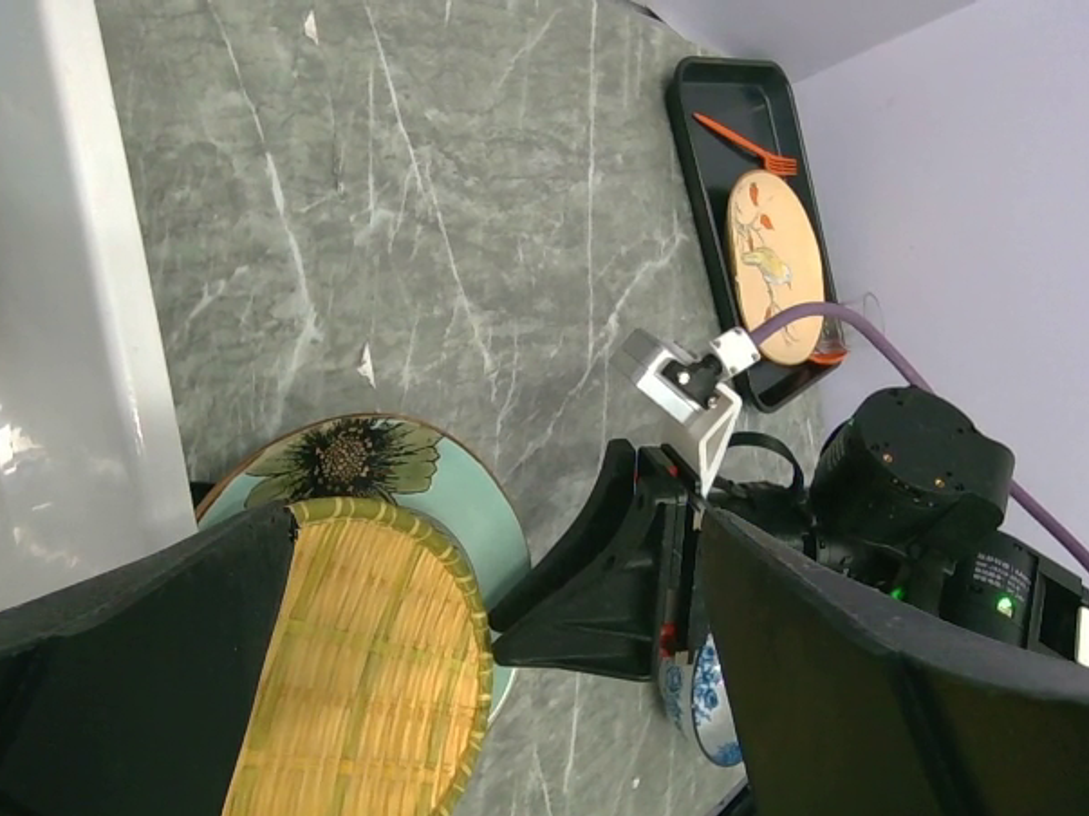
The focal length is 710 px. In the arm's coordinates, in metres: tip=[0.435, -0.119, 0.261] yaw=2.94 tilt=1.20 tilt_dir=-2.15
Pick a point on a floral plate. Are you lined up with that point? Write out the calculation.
Floral plate: at (390, 459)
Spot straight below the gripper: (150, 539)
Gap right in the image ≈ 0.092 m
Gap up in the image ≈ 0.041 m
Image right, in the arm's axes = (cos(yaw), sin(yaw)) = (cos(2.94), sin(2.94)) = (-0.980, 0.200)
Image up, in the arm's axes = (-sin(yaw), cos(yaw)) = (-0.200, -0.980)
Move = gap right * image right + gap up * image up = 0.092 * (-0.980, 0.200) + 0.041 * (-0.200, -0.980) = (-0.098, -0.022) m
Target = tip + move = (0.435, -0.119) + (-0.098, -0.022) = (0.337, -0.141) m
Length of the move = sqrt((-0.098)^2 + (-0.022)^2) = 0.100 m
Lined up (within 0.02 m)? 0.100 >= 0.02, so no
